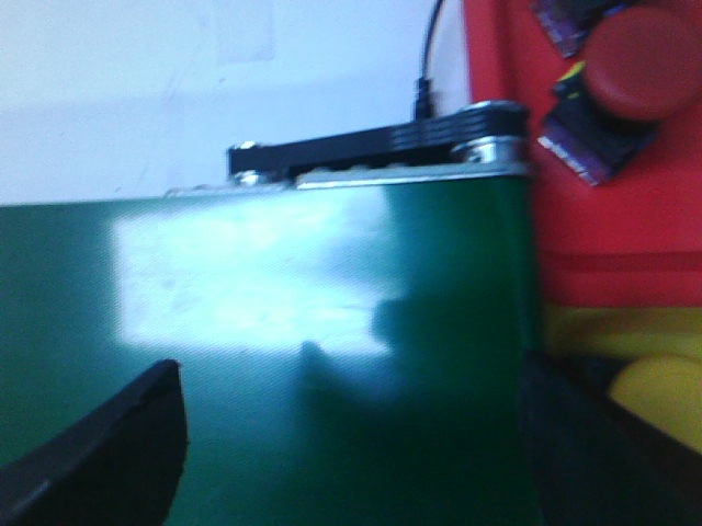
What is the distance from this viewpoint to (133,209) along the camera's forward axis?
0.196m

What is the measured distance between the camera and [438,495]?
167 mm

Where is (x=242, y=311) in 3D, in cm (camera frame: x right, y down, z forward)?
(-3.6, 2.1, 18.5)

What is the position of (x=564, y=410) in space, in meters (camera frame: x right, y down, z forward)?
(0.037, 0.027, 0.093)

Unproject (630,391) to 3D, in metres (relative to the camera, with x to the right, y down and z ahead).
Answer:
(0.081, 0.041, 0.157)

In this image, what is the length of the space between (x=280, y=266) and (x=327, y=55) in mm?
136

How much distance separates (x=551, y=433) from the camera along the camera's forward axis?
0.324 feet

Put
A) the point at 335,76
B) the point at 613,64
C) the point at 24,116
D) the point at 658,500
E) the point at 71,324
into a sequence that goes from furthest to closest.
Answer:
1. the point at 24,116
2. the point at 335,76
3. the point at 71,324
4. the point at 613,64
5. the point at 658,500

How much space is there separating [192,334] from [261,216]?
4.7 centimetres

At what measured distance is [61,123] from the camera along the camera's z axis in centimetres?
28.9

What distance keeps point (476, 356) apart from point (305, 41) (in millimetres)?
185

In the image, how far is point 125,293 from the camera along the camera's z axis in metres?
0.192

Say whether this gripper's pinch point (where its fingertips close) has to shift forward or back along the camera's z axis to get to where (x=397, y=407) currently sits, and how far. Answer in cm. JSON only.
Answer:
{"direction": "forward", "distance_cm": 5.6}

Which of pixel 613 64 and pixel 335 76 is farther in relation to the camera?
pixel 335 76

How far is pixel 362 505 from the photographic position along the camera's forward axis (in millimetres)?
170

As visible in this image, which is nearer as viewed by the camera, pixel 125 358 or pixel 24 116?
pixel 125 358

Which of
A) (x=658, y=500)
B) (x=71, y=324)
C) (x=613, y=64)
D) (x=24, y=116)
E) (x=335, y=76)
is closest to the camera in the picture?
(x=658, y=500)

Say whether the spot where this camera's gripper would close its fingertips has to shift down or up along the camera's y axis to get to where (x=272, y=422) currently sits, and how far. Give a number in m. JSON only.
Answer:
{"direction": "down", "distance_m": 0.025}

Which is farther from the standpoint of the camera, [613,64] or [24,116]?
[24,116]

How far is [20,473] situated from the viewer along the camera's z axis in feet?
0.240

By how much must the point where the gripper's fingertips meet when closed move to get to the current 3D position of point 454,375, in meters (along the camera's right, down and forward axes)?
(0.031, 0.008, 0.055)

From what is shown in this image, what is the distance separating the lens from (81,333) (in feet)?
0.630

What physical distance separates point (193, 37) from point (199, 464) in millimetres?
213

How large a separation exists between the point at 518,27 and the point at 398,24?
0.057 meters

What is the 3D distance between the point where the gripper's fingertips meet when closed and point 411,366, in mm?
60

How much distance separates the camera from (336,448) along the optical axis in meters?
0.174

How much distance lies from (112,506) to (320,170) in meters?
0.146
